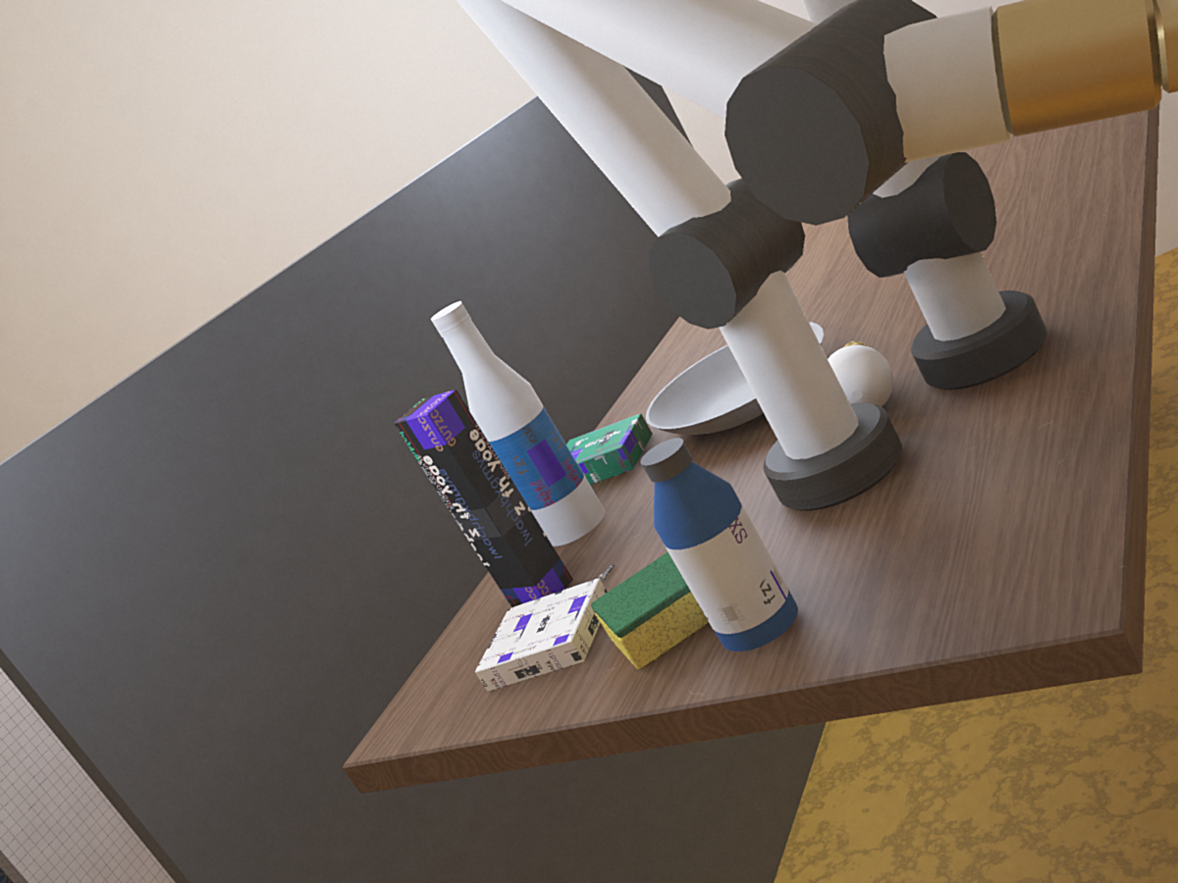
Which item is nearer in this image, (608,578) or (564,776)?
(608,578)

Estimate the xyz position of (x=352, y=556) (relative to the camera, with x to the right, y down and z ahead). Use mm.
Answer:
(-264, 129, 1365)

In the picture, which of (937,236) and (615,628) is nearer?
(615,628)

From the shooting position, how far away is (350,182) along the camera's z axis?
3.379 m

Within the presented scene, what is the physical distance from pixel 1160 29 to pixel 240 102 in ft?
10.396

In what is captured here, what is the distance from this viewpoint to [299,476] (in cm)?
133.4

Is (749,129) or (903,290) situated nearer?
(749,129)

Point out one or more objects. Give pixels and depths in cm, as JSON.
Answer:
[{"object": "bottle", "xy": [521, 434], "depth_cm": 105.9}, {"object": "box", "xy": [483, 498], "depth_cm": 96.4}]

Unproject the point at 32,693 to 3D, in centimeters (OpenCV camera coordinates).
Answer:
(-47.1, 21.3, 103.4)

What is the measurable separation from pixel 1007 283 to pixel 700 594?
50.8 cm

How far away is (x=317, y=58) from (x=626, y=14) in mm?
2814

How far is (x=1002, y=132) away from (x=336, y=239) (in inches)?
42.20

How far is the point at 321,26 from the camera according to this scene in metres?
3.218

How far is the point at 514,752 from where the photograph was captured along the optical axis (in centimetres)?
84.8

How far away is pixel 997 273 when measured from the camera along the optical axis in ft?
3.722

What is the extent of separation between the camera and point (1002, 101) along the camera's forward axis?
0.524 m

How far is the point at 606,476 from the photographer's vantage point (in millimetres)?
1185

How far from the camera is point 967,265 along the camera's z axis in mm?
932
